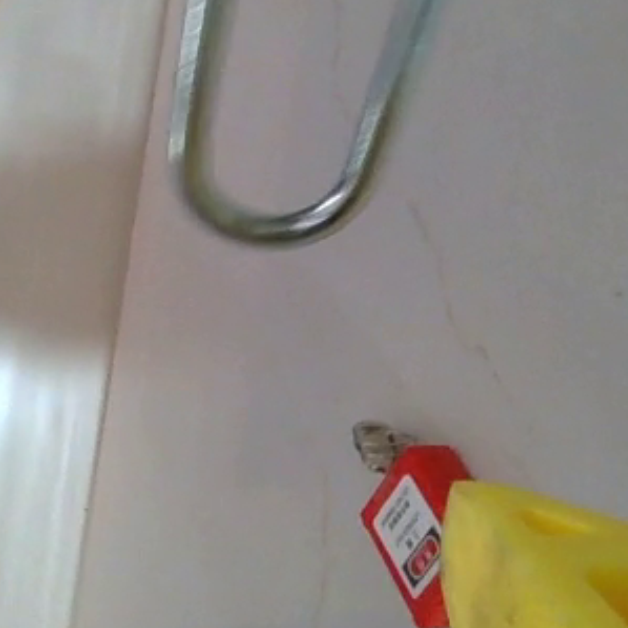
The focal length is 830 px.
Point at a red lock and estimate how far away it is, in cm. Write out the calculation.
Pixel: (404, 511)
Endpoints: (413, 446), (413, 616)
Size in the image = 616 - 446 = 170 px
True size ≈ 5.4 cm
Distance = focal length · true size / size in the image = 830 · 5.4 / 170 = 26.4 cm
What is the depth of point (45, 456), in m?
0.60
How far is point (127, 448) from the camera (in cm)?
56.0
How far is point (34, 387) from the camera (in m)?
0.59
